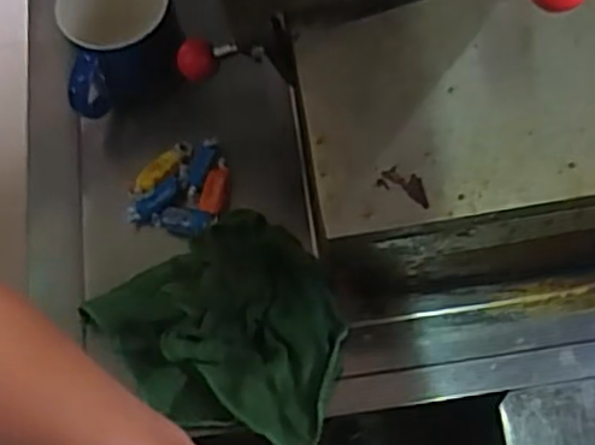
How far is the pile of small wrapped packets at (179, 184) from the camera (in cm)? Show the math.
Edge pixels: (132, 190), (230, 190)
Physical span ≈ 8.5 cm
Span in pixels = 230 − 132 = 98 px
Focal length ≈ 780 px
Distance = focal length × physical span / span in pixels = 780 × 8.5 / 98 = 67.7 cm
